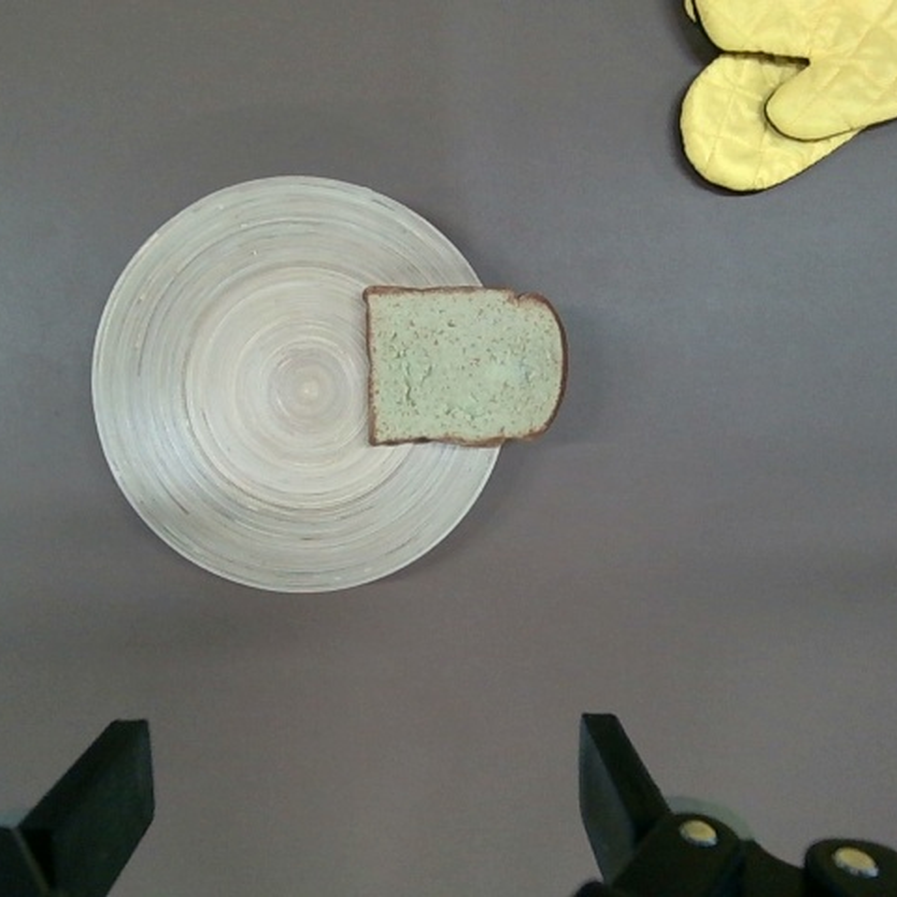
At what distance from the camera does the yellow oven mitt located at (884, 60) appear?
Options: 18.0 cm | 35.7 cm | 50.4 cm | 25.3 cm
50.4 cm
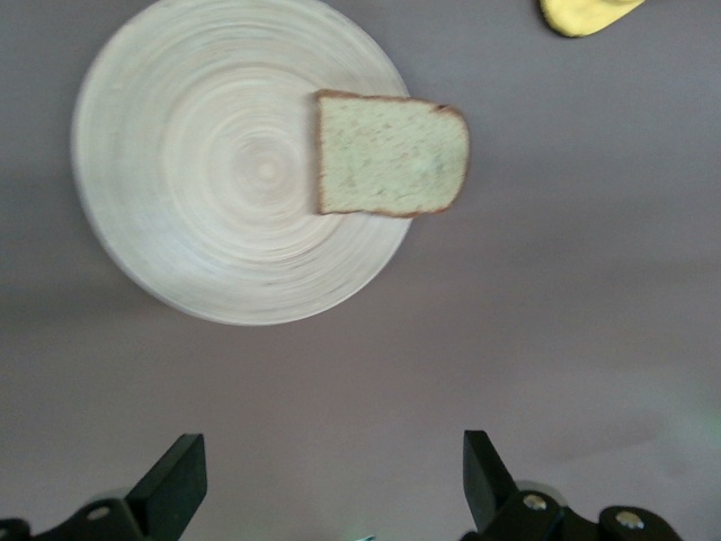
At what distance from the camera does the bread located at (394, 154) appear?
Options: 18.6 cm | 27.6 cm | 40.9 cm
40.9 cm
